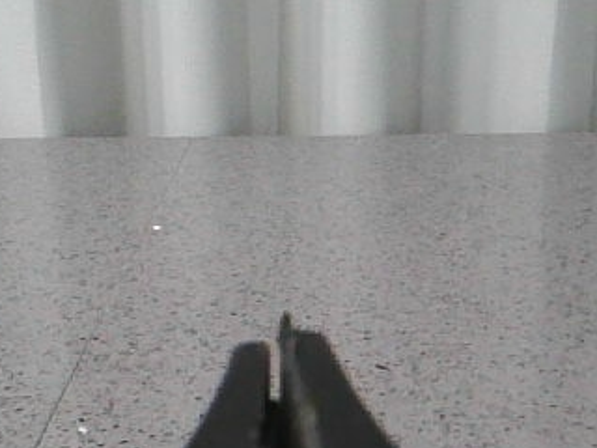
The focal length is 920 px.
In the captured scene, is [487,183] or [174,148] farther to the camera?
[174,148]

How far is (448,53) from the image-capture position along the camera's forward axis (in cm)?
72.6

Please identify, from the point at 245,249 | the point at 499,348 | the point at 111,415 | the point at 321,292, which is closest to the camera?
the point at 111,415

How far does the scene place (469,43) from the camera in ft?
2.353

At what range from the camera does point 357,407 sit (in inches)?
3.77

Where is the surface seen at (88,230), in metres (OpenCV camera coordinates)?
(-0.119, 0.004, 0.520)

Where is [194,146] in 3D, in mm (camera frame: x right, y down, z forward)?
(-78, -58, 686)

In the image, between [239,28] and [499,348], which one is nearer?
[499,348]

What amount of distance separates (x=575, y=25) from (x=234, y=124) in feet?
0.900

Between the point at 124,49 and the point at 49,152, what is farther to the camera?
the point at 124,49

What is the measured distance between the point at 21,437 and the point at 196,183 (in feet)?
0.948

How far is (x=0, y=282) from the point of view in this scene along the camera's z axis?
17.77 inches

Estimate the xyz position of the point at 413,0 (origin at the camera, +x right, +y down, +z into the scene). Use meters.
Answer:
(0.089, -0.173, 0.705)

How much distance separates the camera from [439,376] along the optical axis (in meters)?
0.367

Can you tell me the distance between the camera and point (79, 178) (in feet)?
2.010

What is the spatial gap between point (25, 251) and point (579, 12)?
1.492 ft

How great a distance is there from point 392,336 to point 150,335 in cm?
10.4

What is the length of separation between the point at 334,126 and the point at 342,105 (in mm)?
18

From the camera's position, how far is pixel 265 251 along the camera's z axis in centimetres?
48.8

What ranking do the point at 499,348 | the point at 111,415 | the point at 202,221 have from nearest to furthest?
the point at 111,415 < the point at 499,348 < the point at 202,221

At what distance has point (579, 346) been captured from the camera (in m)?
0.389

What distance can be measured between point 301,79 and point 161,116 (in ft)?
0.381

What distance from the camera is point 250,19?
2.327 feet
